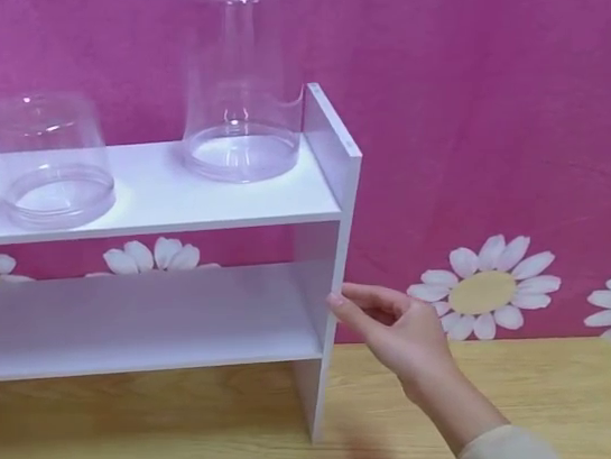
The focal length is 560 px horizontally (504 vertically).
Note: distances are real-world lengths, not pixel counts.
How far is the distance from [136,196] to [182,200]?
0.037m

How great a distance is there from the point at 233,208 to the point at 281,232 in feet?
0.752

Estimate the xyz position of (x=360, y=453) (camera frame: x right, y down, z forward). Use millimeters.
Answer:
(61, 275, 625)

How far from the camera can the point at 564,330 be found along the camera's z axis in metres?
0.788

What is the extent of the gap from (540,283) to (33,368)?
592 mm

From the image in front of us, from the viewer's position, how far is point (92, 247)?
23.78 inches

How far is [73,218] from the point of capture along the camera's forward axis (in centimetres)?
40.4

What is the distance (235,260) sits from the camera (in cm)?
64.9

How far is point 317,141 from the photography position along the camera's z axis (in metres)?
0.508

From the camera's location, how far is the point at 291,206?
43.5 cm

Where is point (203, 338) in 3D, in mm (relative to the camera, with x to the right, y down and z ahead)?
(-101, 119, 544)

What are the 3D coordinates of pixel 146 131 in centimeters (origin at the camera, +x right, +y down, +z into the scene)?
(-16.0, -11.0, 55.8)

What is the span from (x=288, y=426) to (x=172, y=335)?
0.668ft

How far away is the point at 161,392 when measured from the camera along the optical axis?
66.9cm

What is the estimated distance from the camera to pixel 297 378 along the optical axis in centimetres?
70.4

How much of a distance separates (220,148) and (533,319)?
49.3 cm

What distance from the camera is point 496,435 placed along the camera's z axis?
0.385 metres

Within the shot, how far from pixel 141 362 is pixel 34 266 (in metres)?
0.194
